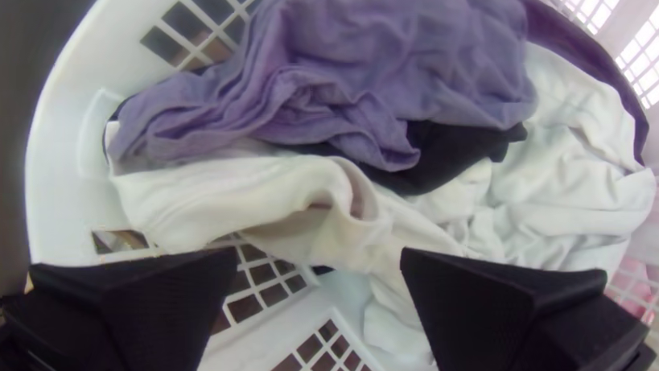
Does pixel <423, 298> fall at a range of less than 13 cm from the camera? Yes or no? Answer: Yes.
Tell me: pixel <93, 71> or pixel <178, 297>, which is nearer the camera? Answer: Pixel <178, 297>.
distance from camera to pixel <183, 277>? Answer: Approx. 6.6 cm.
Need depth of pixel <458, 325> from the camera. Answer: Approx. 6.8 cm.
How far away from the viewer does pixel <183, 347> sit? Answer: Approx. 6.1 cm.
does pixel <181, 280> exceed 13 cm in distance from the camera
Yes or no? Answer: No.
